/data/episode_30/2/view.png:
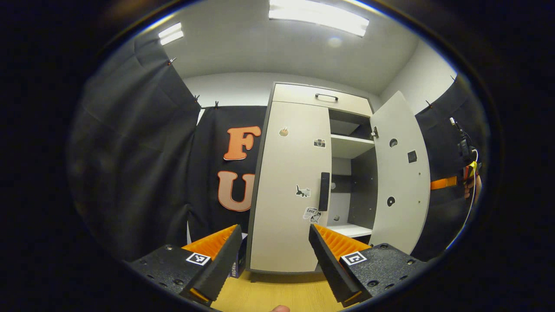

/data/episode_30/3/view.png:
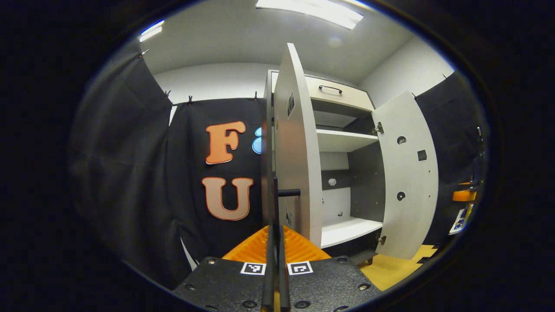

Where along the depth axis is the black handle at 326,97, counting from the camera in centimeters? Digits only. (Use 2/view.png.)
59.0
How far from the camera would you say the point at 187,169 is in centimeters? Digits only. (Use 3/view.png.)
76.2
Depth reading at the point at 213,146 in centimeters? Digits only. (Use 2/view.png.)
103.8
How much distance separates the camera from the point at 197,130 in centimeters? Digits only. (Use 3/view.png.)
82.6
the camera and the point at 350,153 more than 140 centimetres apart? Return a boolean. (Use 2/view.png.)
false
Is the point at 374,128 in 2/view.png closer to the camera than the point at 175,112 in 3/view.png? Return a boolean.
true
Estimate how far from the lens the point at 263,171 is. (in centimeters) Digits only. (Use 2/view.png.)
47.6
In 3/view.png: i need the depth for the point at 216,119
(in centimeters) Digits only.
86.7
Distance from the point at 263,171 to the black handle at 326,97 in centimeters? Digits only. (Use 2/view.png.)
49.9
